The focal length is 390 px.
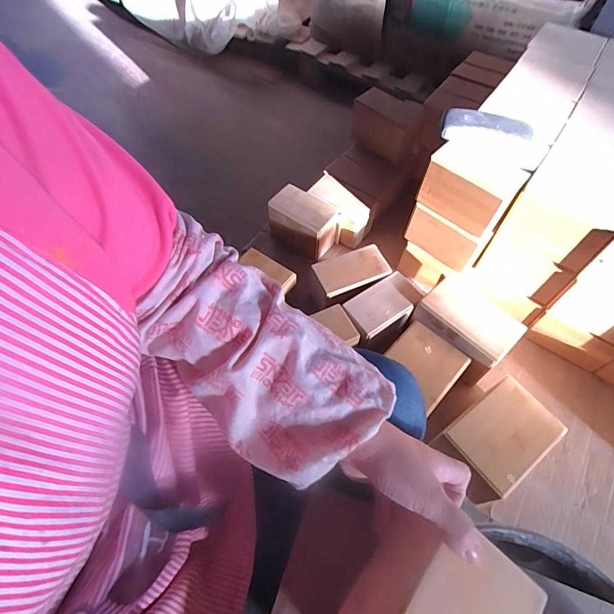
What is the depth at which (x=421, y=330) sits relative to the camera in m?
0.717

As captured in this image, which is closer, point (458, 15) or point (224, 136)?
point (458, 15)

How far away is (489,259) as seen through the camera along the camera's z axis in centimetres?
74.3

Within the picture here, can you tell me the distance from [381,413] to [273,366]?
93 millimetres

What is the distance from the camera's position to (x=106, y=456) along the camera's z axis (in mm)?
288

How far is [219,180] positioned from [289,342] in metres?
1.345

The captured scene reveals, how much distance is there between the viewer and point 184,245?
30.9 cm

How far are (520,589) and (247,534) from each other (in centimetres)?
26.4

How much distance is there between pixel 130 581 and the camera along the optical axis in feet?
1.054

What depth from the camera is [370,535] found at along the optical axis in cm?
39.6

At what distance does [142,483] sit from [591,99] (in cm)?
98.5

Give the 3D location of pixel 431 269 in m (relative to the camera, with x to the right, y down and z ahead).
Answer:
(0.267, -0.081, 0.833)

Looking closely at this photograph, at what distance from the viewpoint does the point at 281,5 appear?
1.578 metres

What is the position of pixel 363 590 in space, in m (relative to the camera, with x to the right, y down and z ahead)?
(0.051, 0.257, 0.350)

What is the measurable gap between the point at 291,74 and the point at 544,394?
1.500 meters

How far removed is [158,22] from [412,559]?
212.0cm

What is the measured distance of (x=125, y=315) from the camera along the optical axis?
0.829ft

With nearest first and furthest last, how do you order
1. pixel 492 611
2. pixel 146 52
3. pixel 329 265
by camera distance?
pixel 492 611 → pixel 329 265 → pixel 146 52

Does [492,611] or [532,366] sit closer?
[492,611]

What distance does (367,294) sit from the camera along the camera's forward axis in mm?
748

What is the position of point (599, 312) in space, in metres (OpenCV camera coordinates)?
(0.506, 0.010, 0.670)

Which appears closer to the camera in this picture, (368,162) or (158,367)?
(158,367)

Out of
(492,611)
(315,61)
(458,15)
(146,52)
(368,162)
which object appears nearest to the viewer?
(492,611)
